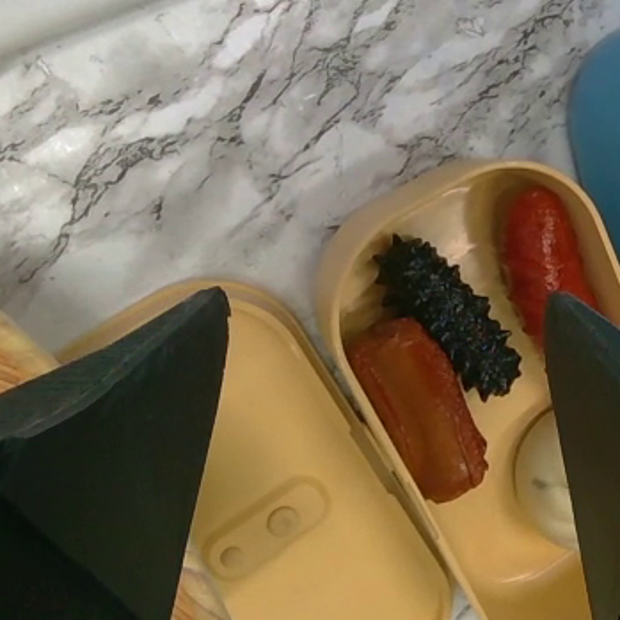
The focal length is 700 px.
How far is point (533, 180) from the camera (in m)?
0.248
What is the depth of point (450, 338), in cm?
24.6
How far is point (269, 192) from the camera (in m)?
0.247
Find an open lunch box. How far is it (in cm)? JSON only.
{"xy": [455, 208], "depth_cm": 26.2}
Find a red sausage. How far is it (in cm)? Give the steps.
Location: (544, 251)
Opposite edges: (505, 273), (580, 251)
Size in the image = √((580 − 505)² + (273 − 251)²) = 78 px
Physical size ≈ 2.8 cm
Distance from the camera = focal length × physical size / size in the image = 700 × 2.8 / 78 = 25.1 cm
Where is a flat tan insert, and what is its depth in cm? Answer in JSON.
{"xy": [286, 496], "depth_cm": 25.3}
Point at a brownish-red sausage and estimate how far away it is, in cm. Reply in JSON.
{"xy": [420, 411], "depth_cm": 24.9}
